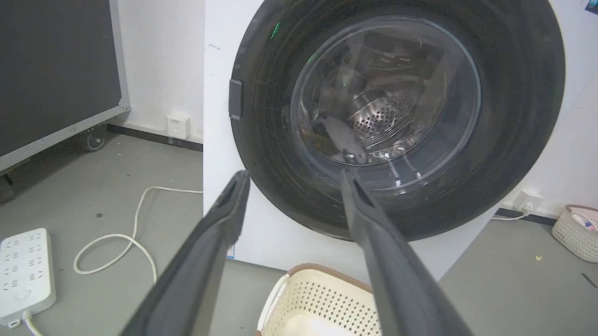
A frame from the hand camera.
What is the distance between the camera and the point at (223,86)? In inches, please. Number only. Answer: 15.2
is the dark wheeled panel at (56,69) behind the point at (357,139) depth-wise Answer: Yes
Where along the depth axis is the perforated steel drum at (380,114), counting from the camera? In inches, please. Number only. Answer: 16.8
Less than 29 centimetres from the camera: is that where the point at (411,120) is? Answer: No
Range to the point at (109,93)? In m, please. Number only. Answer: 0.919
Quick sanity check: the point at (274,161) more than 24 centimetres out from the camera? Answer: Yes
